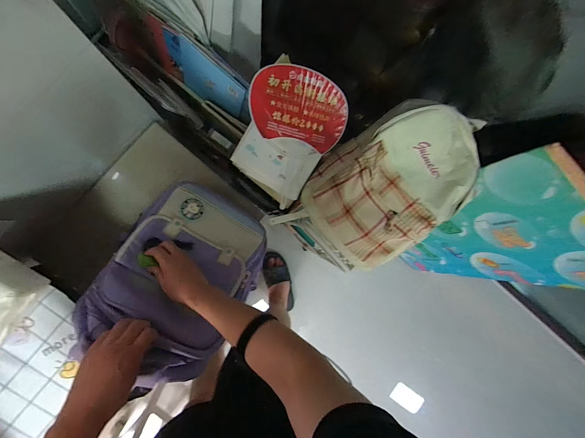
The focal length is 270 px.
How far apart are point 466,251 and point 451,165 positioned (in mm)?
445

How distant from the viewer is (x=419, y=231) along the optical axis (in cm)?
62.0

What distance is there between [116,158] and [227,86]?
35.8 cm

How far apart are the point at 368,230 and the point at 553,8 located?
0.71 metres

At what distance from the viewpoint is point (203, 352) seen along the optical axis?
52.8 centimetres

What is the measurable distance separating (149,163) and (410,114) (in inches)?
26.84

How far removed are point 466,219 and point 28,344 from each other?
1.07 m

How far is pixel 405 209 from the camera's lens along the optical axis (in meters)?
0.62

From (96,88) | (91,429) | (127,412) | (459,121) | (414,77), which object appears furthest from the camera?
(127,412)

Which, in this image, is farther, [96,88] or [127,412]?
[127,412]

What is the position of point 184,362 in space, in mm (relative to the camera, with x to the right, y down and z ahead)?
(-203, 269, 502)

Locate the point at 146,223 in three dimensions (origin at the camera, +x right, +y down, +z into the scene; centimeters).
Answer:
(-32.8, 0.9, 60.2)

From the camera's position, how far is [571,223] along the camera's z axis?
0.58 metres

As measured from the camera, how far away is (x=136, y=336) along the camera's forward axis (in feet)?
1.41

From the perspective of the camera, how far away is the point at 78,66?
1.420ft

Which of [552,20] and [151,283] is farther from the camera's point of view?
[552,20]

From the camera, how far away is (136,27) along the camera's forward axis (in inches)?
30.82

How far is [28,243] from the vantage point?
0.74m

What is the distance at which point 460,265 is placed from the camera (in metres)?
1.03

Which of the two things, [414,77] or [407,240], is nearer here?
[407,240]

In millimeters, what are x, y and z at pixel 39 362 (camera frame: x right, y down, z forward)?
(-441, 251, 467)

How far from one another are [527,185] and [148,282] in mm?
863

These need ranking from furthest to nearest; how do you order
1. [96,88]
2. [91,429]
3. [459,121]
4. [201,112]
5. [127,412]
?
[127,412]
[201,112]
[459,121]
[96,88]
[91,429]
